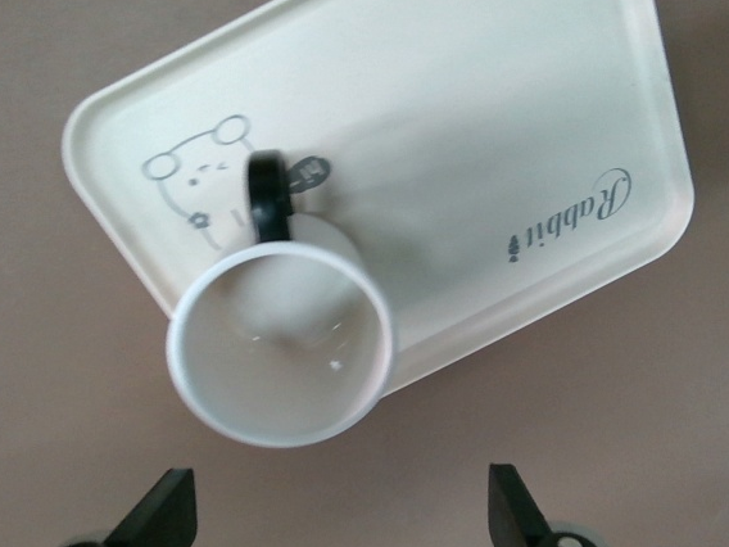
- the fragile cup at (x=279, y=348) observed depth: 11.6 inches
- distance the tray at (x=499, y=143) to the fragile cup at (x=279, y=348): 6.8 inches
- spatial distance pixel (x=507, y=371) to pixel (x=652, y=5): 8.9 inches
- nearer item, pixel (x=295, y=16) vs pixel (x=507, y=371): pixel (x=295, y=16)
